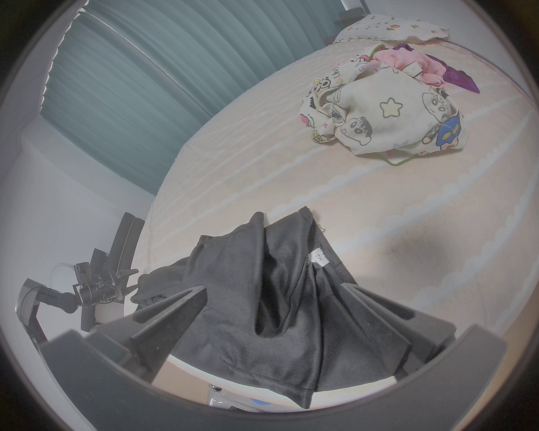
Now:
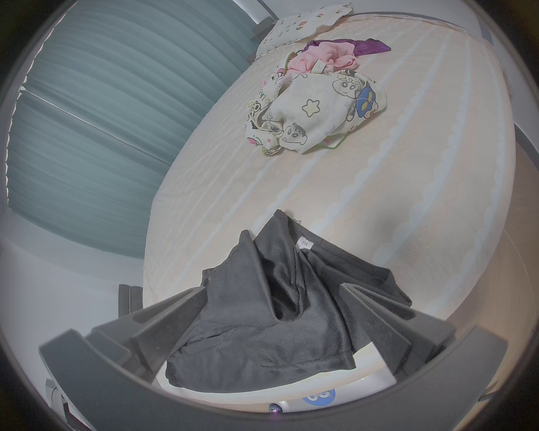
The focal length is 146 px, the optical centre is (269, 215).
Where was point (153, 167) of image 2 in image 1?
[195, 113]
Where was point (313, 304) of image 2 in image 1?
[298, 326]
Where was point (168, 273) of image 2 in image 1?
[170, 220]
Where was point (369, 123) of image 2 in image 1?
[441, 156]
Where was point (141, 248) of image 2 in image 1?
[157, 186]
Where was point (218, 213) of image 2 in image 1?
[239, 181]
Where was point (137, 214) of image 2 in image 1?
[165, 153]
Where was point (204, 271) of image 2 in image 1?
[202, 236]
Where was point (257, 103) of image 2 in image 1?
[327, 80]
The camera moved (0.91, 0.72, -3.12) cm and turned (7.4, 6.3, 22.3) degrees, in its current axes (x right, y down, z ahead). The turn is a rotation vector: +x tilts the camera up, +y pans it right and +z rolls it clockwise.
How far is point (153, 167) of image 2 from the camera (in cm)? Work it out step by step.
In image 1: (195, 113)
Lens distortion: too large to triangulate
Depth ≈ 124.2 cm
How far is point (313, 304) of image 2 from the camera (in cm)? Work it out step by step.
In image 1: (298, 326)
Lens distortion: too large to triangulate
Depth ≈ 13.4 cm
